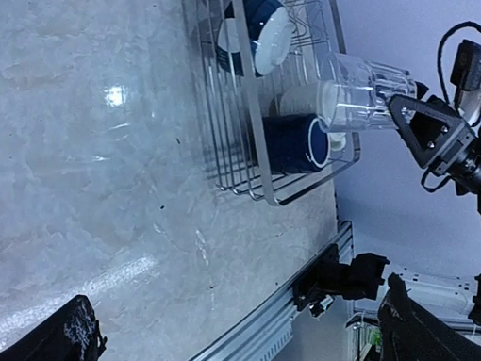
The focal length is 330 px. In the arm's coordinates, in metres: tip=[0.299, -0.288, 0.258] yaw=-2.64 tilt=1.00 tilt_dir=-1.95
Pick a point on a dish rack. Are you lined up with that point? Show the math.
Dish rack: pixel (234, 102)
Going straight down, the gripper lands at: (23, 228)
Error right in the picture ≈ 0.295 m
Error up in the picture ≈ 0.162 m
Picture right, in the arm's axes = (cos(yaw), sin(yaw)) = (cos(-2.64), sin(-2.64)) = (-0.877, -0.481)
Picture up, in the arm's axes = (-sin(yaw), cos(yaw)) = (0.481, -0.877)
Move = error right * picture right + error up * picture up = 0.295 * (-0.877, -0.481) + 0.162 * (0.481, -0.877) = (-0.181, -0.284) m
Goal = tip + move = (0.299, -0.288) + (-0.181, -0.284) = (0.118, -0.572) m
Length of the move = sqrt((-0.181)^2 + (-0.284)^2) = 0.337 m
Lined up (within 0.02 m)? 0.337 >= 0.02, so no
